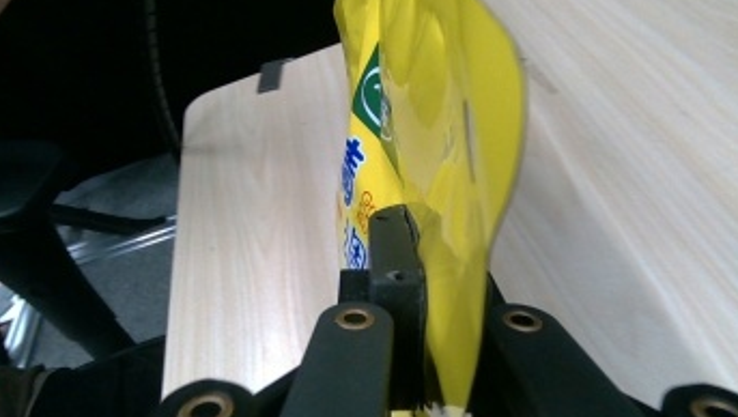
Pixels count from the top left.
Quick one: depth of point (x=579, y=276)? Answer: about 23.9 centimeters
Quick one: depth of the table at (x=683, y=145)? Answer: about 27.1 centimeters
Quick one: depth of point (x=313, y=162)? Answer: about 34.6 centimeters
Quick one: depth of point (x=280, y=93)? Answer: about 41.5 centimeters
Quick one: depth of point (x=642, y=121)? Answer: about 29.0 centimeters
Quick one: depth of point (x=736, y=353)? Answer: about 20.0 centimeters
